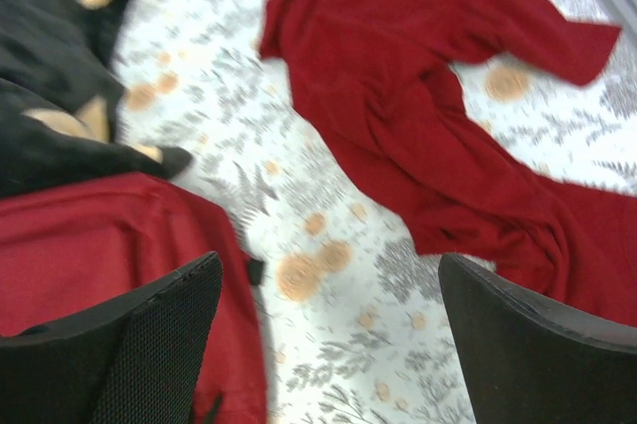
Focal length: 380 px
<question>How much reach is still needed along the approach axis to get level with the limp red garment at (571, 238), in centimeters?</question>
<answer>Looks like 10.1 cm.</answer>
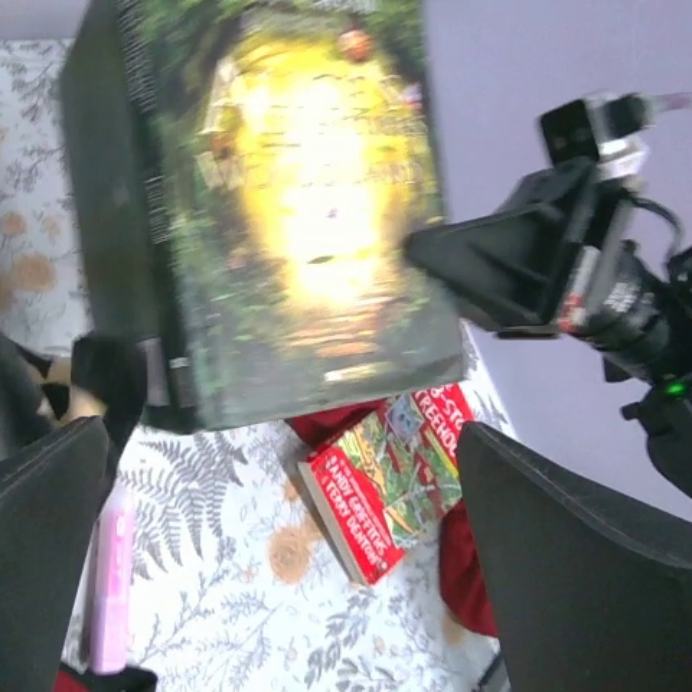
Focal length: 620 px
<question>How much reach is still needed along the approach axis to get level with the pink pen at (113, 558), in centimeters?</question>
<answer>Looks like 7.8 cm.</answer>
